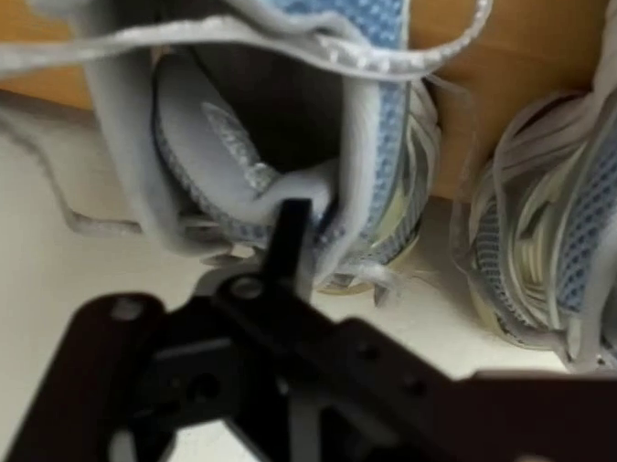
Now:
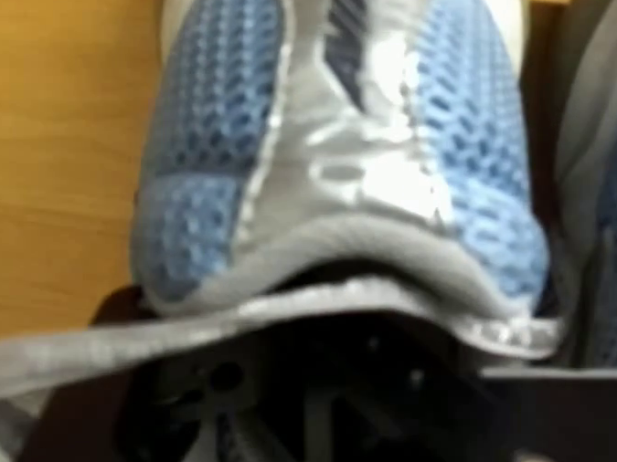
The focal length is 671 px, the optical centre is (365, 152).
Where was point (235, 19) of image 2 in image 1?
out of view
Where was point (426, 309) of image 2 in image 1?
moved
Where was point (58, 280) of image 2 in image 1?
hidden
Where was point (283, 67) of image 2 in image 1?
out of view
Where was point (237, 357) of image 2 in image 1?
on the gripper
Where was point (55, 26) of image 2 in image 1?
out of view
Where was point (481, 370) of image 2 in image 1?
on the gripper
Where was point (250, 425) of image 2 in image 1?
on the gripper
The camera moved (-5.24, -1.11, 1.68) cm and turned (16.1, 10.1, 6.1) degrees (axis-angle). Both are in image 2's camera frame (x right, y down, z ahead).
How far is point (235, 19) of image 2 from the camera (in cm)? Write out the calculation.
Match in image 1: out of view, so can't triangulate
Estimated depth ≈ 9.9 cm
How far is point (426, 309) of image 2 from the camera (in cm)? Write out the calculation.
Match in image 1: it moved, so can't triangulate
Estimated depth ≈ 8.6 cm
